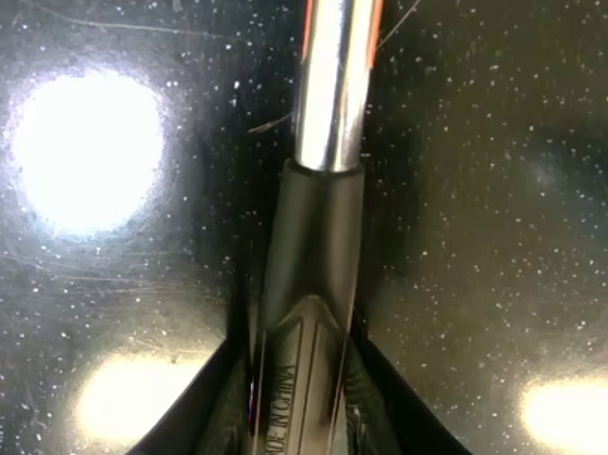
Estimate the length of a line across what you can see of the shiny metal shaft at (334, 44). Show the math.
Real size ≈ 1.0 cm
Edges: (305, 41), (373, 49)
Size in pixels = √((373 - 305)² + (49 - 41)²) = 68 px
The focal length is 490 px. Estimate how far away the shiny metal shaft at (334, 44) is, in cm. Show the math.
Depth = focal length × real size / size in pixels = 490 × 1.0 / 68 = 7.2 cm
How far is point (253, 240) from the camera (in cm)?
8.7
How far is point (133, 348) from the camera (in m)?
0.09
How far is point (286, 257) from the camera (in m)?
0.08
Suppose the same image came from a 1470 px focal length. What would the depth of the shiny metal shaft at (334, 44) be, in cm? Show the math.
Depth = focal length × real size / size in pixels = 1470 × 1.0 / 68 = 21.6 cm
